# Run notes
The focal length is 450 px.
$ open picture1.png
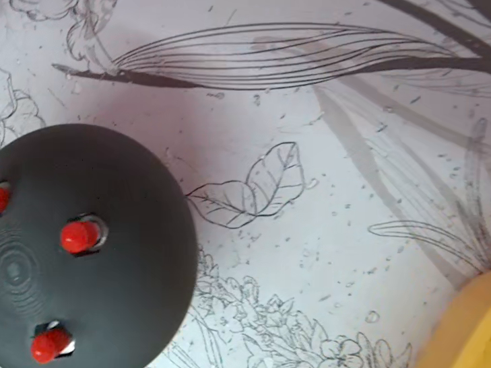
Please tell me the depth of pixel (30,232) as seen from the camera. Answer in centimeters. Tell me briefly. Somewhere near 15.5 cm.
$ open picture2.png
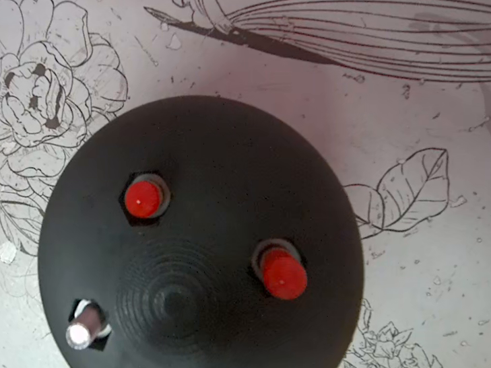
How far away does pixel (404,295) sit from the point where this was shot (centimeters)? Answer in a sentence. Pixel (404,295) sits about 24.9 cm away.
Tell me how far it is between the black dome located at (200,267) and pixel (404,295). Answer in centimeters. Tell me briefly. Straight line: 15.2 cm.
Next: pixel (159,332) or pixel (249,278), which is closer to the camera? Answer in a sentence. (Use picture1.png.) Pixel (159,332) is closer.
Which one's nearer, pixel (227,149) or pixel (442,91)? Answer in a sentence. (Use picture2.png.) That's pixel (227,149).
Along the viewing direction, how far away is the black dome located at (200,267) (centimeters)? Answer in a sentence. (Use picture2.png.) The depth is 12.4 cm.
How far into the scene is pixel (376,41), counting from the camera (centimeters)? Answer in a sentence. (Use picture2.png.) It's 24.3 cm away.
